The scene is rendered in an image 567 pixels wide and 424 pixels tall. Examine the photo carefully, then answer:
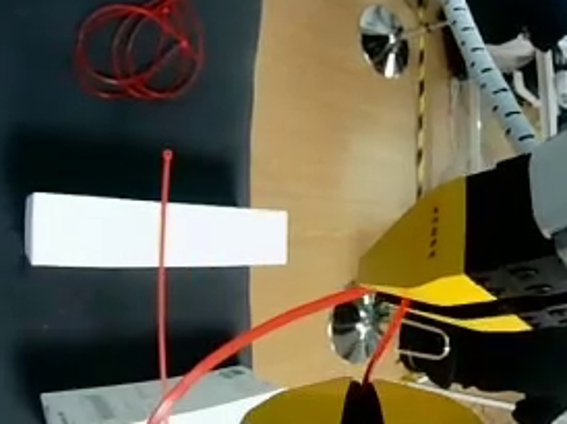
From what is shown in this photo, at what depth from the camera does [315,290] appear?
1708 millimetres

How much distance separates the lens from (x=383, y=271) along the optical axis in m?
0.12

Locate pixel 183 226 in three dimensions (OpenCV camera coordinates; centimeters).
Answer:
(-9.9, 1.5, 42.3)

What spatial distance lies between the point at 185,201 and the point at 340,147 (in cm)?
133.7

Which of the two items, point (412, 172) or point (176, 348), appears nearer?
point (176, 348)

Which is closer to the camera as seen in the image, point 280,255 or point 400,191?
point 280,255

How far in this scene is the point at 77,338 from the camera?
45.0 cm

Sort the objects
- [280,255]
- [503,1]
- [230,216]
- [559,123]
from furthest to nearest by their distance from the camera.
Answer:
[559,123]
[503,1]
[280,255]
[230,216]

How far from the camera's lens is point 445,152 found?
2327mm

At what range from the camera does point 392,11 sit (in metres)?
2.02

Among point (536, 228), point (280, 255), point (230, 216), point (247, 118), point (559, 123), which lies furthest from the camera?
point (559, 123)

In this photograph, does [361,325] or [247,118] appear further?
[361,325]

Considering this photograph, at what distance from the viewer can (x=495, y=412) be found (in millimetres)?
2789

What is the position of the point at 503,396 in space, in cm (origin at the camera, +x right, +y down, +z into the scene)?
(166.4, 148.5, 289.5)

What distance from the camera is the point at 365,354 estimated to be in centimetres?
184.4

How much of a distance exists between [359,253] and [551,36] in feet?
3.91

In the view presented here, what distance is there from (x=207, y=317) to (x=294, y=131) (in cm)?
118.8

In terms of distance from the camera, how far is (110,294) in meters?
0.48

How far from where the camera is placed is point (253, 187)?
60.42 inches

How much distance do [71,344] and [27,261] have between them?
10.4cm

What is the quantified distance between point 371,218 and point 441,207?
1.85m

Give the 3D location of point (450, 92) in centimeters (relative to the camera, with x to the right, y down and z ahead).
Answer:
(96.7, -71.1, 236.9)

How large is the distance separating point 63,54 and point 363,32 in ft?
5.61
